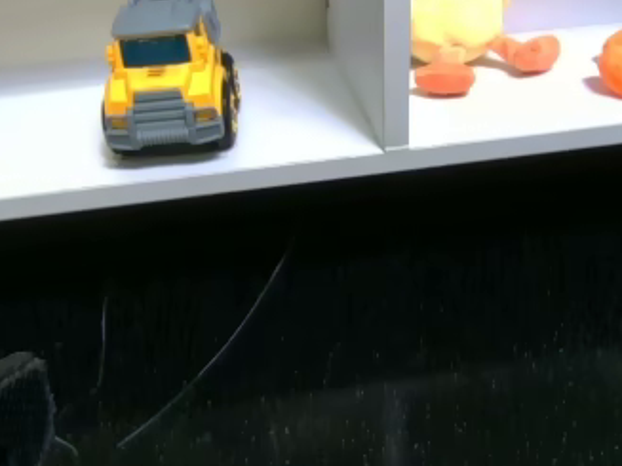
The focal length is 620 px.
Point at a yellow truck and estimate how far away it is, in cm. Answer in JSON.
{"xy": [170, 105], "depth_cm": 29.1}
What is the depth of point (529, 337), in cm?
31.5
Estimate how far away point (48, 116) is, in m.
0.367
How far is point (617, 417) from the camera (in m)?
0.271
